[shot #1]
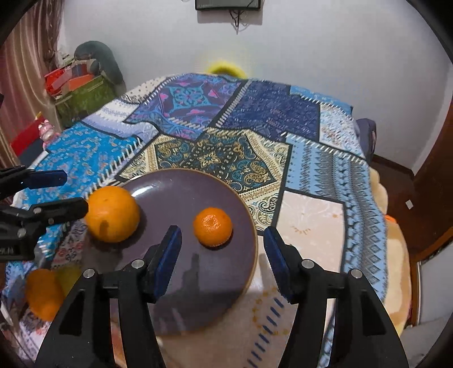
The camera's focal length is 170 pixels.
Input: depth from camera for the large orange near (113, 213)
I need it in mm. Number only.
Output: 149
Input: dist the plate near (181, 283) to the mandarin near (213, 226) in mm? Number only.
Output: 65
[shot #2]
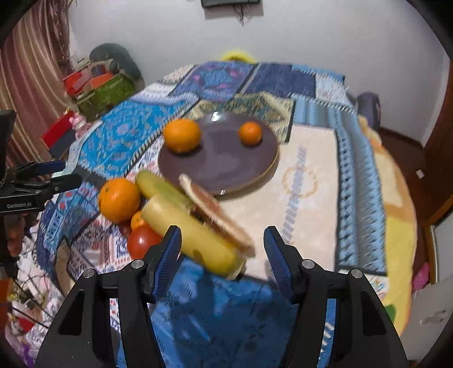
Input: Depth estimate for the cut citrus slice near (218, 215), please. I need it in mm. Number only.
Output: 179
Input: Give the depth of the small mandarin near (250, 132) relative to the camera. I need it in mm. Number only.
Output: 259
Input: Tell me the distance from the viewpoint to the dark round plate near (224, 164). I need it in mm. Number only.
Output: 263
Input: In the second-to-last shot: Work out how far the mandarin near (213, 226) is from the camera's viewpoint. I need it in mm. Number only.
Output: 156
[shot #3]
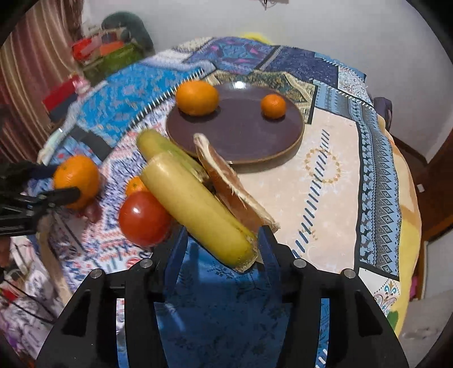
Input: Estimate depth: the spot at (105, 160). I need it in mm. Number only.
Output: 216
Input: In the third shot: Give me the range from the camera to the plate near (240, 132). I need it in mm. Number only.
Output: 225
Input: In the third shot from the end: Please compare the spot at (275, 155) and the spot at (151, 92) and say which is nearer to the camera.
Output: spot at (275, 155)
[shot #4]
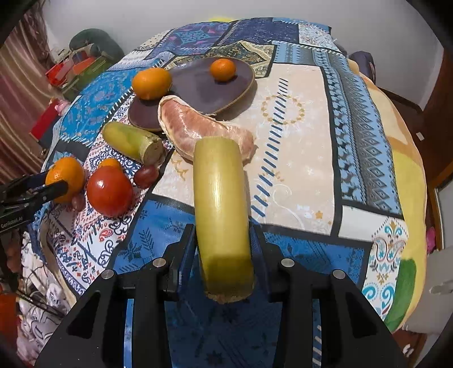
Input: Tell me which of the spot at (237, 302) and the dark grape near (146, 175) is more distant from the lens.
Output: dark grape near (146, 175)
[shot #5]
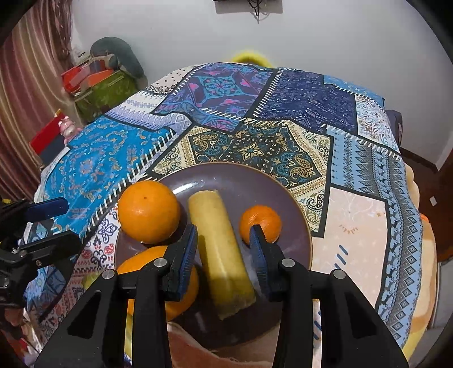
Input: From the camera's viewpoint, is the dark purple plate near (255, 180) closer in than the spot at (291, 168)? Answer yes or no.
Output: yes
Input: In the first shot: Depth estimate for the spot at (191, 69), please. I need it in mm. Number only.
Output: 1031
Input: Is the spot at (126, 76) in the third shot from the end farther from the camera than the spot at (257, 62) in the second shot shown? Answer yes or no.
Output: no
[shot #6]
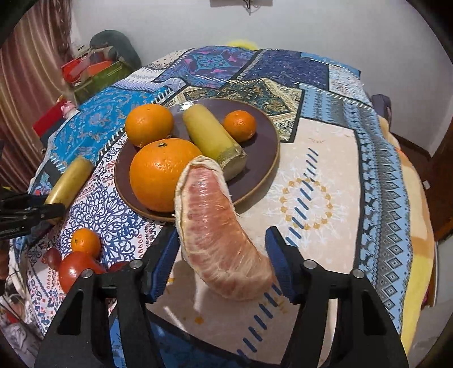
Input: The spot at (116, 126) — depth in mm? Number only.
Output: 269
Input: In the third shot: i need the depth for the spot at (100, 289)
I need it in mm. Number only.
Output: 52
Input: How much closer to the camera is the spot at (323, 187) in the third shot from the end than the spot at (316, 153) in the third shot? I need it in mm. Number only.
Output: 72
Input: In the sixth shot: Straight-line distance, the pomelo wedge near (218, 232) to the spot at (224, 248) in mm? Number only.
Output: 11
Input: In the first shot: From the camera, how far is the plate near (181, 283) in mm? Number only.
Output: 147
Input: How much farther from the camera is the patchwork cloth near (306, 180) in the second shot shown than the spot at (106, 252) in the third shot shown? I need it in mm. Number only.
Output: 94
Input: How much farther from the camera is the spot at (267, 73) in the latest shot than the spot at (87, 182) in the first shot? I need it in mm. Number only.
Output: 85
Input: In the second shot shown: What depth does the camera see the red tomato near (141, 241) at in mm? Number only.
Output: 159
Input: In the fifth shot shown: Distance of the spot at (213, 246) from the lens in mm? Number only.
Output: 131
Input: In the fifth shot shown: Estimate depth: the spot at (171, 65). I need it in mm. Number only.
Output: 1075
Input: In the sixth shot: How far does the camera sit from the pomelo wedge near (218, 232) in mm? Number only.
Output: 102
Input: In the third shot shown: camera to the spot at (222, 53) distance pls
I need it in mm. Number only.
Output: 386
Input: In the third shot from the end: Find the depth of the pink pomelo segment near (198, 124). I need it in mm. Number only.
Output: 153
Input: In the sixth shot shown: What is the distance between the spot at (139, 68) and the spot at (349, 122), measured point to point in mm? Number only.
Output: 1642
